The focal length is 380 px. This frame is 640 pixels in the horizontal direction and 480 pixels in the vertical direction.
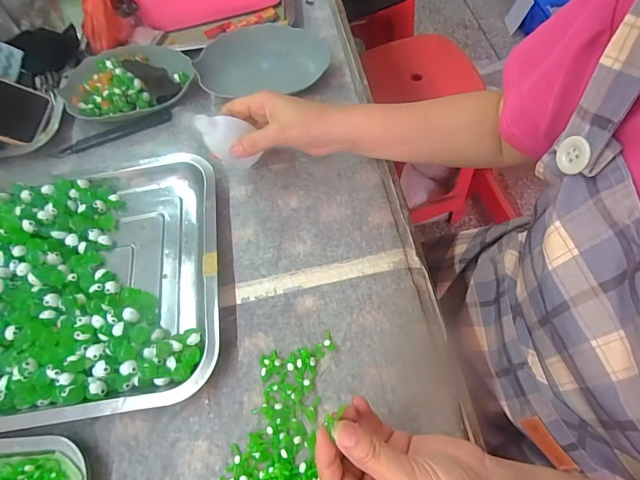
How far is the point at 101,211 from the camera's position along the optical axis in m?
0.413

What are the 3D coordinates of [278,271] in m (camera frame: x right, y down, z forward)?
(-0.041, 0.032, 0.374)

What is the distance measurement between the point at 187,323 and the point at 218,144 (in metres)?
0.173

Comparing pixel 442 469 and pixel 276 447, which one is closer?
pixel 442 469

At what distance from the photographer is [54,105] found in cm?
47.2

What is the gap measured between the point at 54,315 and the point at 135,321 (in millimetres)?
80

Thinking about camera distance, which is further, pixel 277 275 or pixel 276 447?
pixel 277 275

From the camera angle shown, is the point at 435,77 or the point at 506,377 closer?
the point at 506,377

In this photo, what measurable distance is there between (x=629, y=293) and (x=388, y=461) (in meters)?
0.174

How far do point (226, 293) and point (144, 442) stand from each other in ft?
0.462

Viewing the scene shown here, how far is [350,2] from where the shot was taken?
3.218 feet

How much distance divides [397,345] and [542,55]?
0.859 feet

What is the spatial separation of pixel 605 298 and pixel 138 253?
40.6 cm

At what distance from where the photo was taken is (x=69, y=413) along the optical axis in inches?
12.20

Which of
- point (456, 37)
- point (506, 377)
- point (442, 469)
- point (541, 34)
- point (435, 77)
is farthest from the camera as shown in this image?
point (456, 37)

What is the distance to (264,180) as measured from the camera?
16.79 inches

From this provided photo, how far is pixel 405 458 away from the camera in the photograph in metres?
0.228

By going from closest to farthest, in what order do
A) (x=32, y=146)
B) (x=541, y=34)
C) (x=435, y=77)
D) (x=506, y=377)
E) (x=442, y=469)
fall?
(x=442, y=469) < (x=541, y=34) < (x=506, y=377) < (x=32, y=146) < (x=435, y=77)

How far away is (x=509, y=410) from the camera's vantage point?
0.373 metres

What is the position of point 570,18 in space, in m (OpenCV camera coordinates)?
(0.176, -0.155, 0.263)

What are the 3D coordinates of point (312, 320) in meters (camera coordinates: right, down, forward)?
(-0.007, 0.075, 0.350)

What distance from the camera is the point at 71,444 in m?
0.304

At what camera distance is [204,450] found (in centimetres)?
31.0
